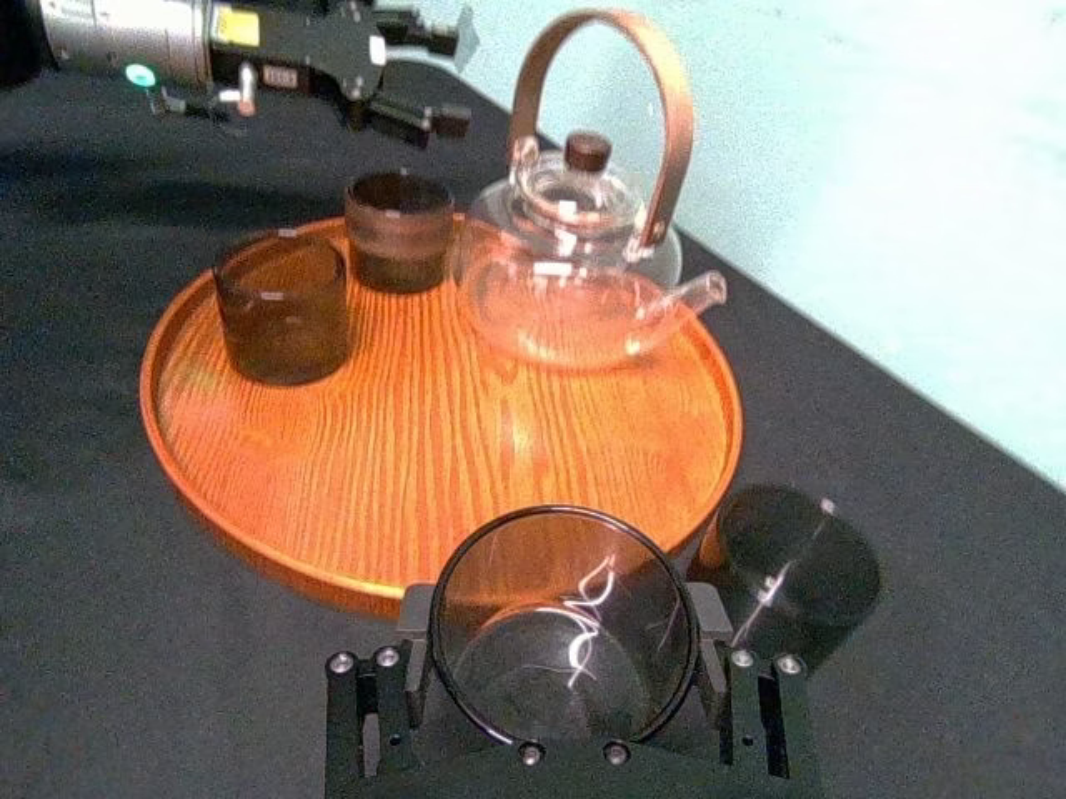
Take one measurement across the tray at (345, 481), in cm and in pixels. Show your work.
Physical size ≈ 28.6 cm
Edges: (149, 436), (737, 461)
Size in the image = √((737 - 149)² + (461 - 436)²) = 589 px
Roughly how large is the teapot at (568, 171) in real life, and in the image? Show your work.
Physical size ≈ 18.9 cm
Edges: (543, 33), (605, 367)
Size in the image = √((605 - 543)² + (367 - 33)²) = 340 px
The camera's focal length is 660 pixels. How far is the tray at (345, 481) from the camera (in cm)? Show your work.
Distance = focal length · physical size / size in the image = 660 · 28.6 / 589 = 32.0 cm
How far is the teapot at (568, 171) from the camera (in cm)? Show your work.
Distance = focal length · physical size / size in the image = 660 · 18.9 / 340 = 36.7 cm
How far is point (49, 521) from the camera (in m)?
0.277
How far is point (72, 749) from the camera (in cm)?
21.5
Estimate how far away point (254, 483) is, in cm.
30.3
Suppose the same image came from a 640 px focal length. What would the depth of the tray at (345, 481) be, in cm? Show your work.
Distance = focal length · physical size / size in the image = 640 · 28.6 / 589 = 31.1 cm
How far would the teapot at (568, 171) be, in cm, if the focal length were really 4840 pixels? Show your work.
Distance = focal length · physical size / size in the image = 4840 · 18.9 / 340 = 269.0 cm
